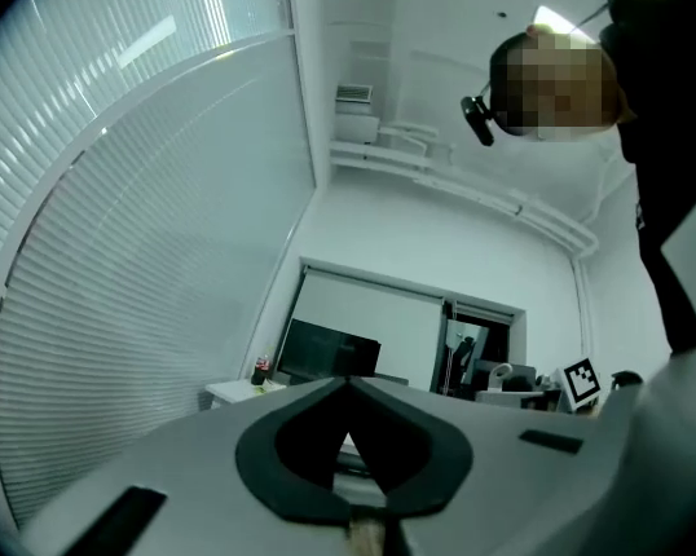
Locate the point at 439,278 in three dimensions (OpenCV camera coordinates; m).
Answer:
(0.772, 0.000, 1.562)

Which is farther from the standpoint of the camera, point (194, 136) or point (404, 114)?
point (404, 114)

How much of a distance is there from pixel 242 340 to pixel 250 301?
23.6cm

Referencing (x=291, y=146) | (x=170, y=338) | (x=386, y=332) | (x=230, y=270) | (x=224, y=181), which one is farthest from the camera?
(x=386, y=332)

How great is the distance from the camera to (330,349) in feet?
3.840

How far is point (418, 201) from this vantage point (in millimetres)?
1920

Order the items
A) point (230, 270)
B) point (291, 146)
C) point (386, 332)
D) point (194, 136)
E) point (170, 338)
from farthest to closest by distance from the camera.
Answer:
point (386, 332)
point (291, 146)
point (230, 270)
point (170, 338)
point (194, 136)

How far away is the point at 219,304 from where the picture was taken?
30.98 inches

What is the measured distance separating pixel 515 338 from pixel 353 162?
2.317 meters

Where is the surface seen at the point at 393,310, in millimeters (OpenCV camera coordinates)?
(386, 276, 1593)

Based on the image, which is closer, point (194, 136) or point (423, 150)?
point (194, 136)

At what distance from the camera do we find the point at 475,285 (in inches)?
61.09

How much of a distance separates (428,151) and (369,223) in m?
0.977

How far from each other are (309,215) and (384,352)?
4.251 feet

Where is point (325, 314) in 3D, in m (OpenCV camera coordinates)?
(-0.187, 0.303, 1.571)

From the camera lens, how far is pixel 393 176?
6.801 feet

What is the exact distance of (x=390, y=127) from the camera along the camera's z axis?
5.274 ft

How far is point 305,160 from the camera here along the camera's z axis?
4.260 feet

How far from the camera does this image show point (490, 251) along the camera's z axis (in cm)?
170.5

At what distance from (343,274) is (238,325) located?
38.34 inches

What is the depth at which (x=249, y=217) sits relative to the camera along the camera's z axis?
874 millimetres

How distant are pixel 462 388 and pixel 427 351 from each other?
423 mm

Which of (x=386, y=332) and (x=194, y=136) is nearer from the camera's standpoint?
(x=194, y=136)
